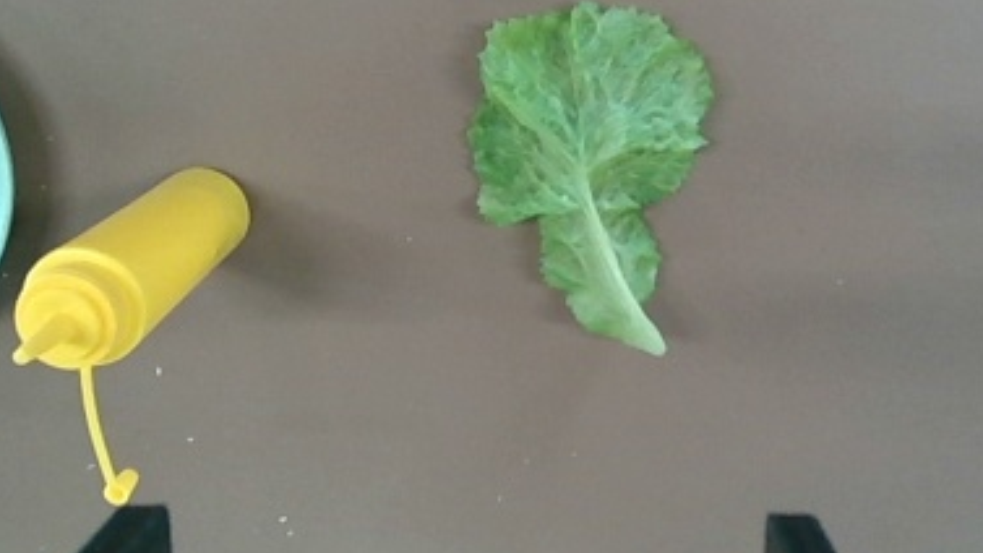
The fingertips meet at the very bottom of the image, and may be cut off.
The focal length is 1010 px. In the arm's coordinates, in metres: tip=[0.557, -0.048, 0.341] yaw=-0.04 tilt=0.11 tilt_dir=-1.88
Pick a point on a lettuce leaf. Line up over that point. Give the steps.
Lettuce leaf: at (590, 152)
Spot straight below the gripper: (534, 141)
Error right in the picture ≈ 0.026 m
Error up in the picture ≈ -0.004 m
Picture right, in the arm's axes = (cos(yaw), sin(yaw)) = (cos(-0.04), sin(-0.04)) = (0.999, -0.040)
Picture up, in the arm's axes = (-sin(yaw), cos(yaw)) = (0.040, 0.999)
Move = error right × picture right + error up × picture up = 0.026 × (0.999, -0.040) + (-0.004) × (0.040, 0.999) = (0.026, -0.005) m
New position = tip + move = (0.557, -0.048) + (0.026, -0.005) = (0.583, -0.053) m
Length of the move = √(0.026² + (-0.005)²) = 0.026 m
Already lined up (within 0.02 m)? 0.026 ≥ 0.02, so no
